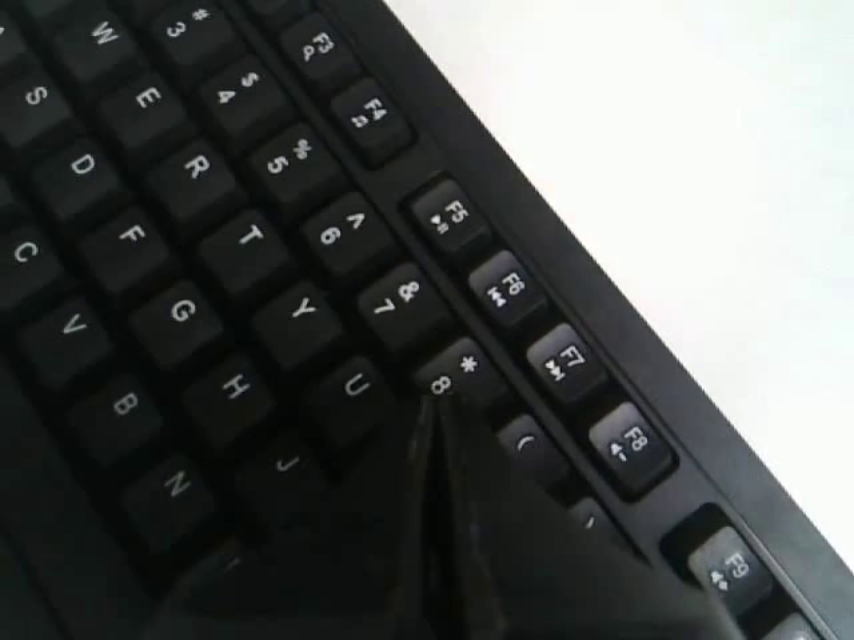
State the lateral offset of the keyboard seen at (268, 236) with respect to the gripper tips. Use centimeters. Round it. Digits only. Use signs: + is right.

-3

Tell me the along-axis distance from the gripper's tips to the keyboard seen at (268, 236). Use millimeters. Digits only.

30

